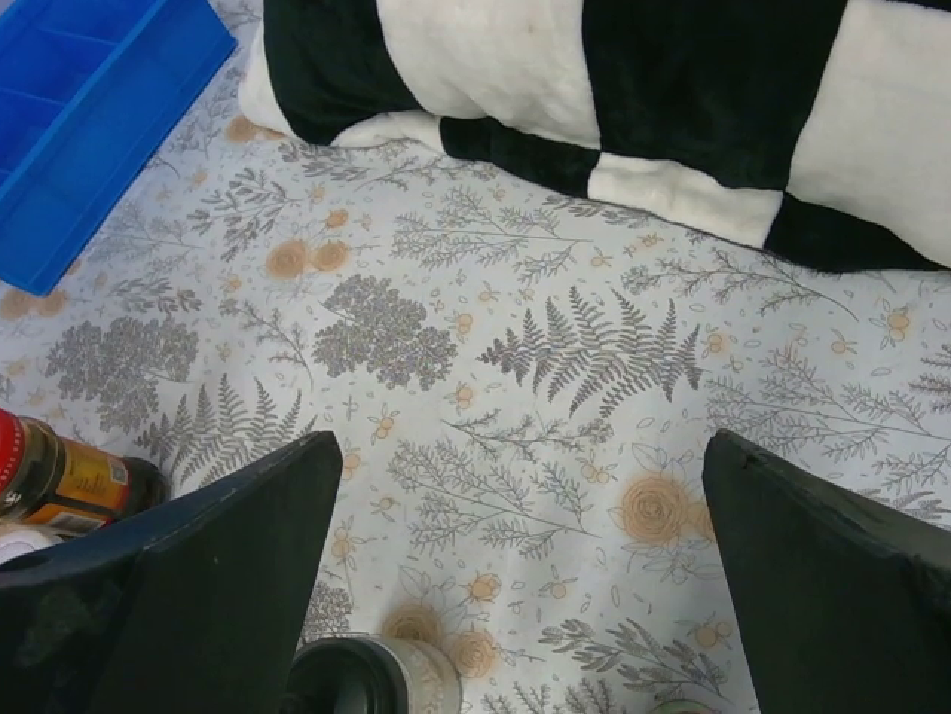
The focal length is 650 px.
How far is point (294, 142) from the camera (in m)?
0.609
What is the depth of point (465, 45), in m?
0.434
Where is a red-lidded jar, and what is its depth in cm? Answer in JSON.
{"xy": [2, 472], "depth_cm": 35.5}
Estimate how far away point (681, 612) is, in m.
0.376
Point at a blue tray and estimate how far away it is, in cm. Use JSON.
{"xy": [58, 140], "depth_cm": 55.9}
